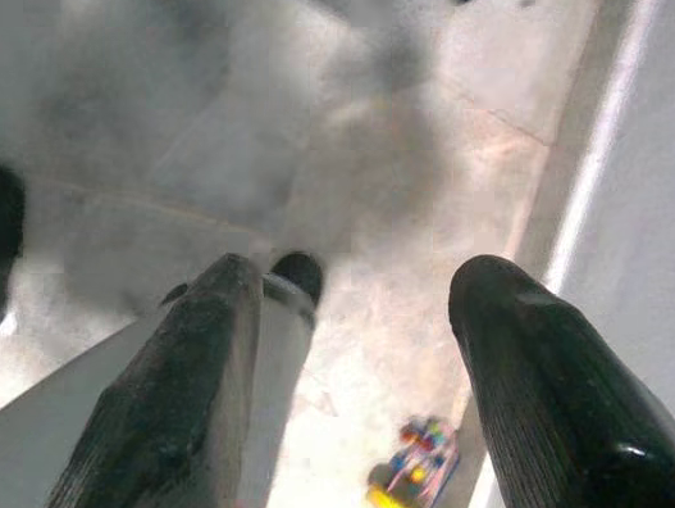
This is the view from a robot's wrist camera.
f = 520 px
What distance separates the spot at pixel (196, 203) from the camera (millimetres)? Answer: about 617mm
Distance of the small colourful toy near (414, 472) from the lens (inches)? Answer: about 25.7in
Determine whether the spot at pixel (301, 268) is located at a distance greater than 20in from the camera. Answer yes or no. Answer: yes
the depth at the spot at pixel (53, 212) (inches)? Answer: about 23.6in
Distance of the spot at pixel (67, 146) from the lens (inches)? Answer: about 23.4in
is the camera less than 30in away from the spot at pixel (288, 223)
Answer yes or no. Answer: yes
